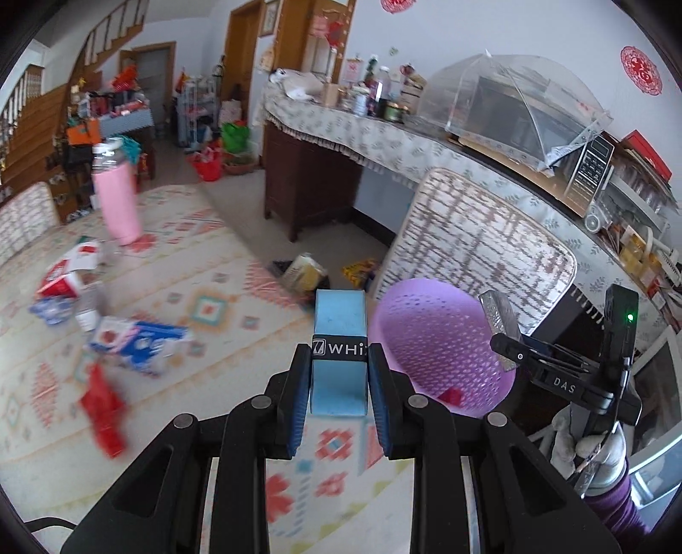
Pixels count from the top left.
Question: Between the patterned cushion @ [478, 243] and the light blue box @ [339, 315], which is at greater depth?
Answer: The patterned cushion lies farther out.

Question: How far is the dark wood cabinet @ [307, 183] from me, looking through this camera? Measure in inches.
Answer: Approximately 57.8 inches.

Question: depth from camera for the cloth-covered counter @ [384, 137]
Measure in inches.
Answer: Close to 34.8 inches.

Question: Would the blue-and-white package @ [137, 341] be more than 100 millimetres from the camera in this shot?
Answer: yes

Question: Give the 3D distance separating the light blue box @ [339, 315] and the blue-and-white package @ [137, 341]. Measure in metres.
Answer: roughly 0.228 metres

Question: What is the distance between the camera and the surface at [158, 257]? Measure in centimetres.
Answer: It's roughly 34.2 centimetres from the lens.

